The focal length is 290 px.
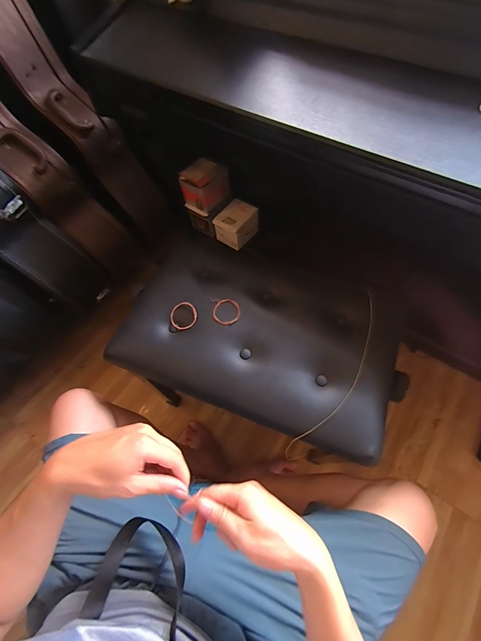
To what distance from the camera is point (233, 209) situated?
1245 millimetres

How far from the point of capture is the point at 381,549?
1.453 feet

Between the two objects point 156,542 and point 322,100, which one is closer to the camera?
point 156,542

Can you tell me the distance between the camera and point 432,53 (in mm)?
532

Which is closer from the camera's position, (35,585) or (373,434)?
(35,585)

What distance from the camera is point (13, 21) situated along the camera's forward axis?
849 millimetres

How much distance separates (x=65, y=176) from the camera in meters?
0.965

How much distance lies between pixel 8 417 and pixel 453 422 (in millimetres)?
1662

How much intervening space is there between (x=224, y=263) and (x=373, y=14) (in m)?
0.557

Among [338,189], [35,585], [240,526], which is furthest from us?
[338,189]

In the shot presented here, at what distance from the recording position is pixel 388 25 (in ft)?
1.787

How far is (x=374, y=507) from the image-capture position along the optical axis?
50.8 cm

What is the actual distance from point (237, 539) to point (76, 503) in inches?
11.28

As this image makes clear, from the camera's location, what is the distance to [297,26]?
23.59 inches

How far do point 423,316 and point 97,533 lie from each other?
3.680ft

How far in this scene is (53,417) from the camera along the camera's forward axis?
0.619 metres

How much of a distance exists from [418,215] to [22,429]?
157.9cm

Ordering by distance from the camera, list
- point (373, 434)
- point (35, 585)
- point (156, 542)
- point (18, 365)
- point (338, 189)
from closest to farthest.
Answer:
point (35, 585) < point (156, 542) < point (373, 434) < point (338, 189) < point (18, 365)

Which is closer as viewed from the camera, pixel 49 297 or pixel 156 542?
pixel 156 542

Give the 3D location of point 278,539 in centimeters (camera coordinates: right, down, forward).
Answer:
(3.8, 21.9, 28.6)

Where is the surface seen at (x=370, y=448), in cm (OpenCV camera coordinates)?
(21.8, 21.4, 48.0)

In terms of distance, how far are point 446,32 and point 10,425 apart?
5.544 feet

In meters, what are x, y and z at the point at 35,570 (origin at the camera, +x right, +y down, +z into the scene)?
(-0.244, 0.298, 0.340)
